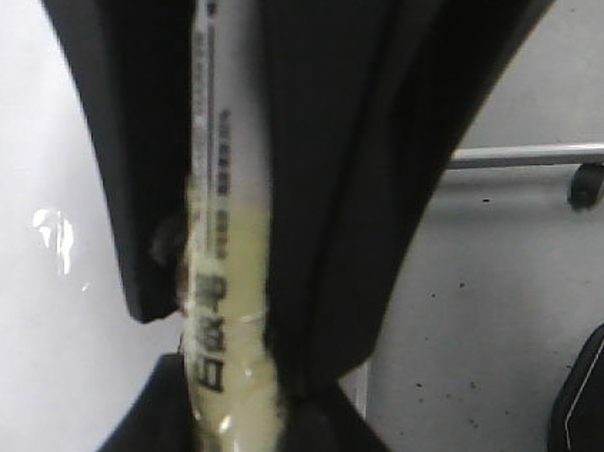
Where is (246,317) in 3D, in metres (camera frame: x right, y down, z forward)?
(-0.007, 0.012, 0.091)

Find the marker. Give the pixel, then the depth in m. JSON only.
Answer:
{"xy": [222, 176], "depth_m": 0.084}

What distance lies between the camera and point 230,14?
0.08 meters

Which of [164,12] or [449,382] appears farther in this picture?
[449,382]

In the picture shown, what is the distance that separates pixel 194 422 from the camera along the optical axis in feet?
0.30

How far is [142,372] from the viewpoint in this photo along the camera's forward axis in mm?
224

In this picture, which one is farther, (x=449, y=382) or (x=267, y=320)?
(x=449, y=382)

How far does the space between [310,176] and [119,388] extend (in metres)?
0.16

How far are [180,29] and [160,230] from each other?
3.0 cm

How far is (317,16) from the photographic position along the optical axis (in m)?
0.07

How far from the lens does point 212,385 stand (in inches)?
3.70

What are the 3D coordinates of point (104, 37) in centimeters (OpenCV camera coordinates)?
(-2.3, -2.2, 8.0)

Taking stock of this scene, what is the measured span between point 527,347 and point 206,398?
0.97m

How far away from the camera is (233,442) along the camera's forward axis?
0.315 ft

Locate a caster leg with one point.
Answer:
(529, 156)

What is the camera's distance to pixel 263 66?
79mm

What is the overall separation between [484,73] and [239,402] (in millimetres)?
52

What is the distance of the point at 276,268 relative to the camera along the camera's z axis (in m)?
0.09
